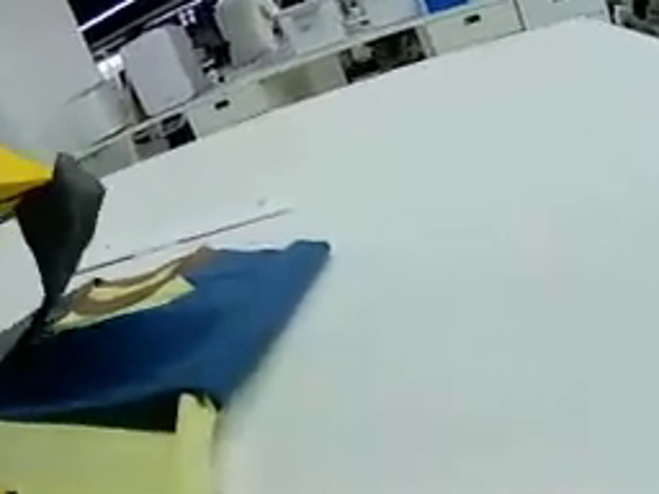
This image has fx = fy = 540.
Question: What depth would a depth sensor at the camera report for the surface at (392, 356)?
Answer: Approx. 23.0 cm

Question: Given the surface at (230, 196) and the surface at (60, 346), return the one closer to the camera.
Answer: The surface at (60, 346)

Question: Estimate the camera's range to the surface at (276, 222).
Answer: Approx. 44.3 cm

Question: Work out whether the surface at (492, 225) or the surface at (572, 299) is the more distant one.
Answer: The surface at (492, 225)

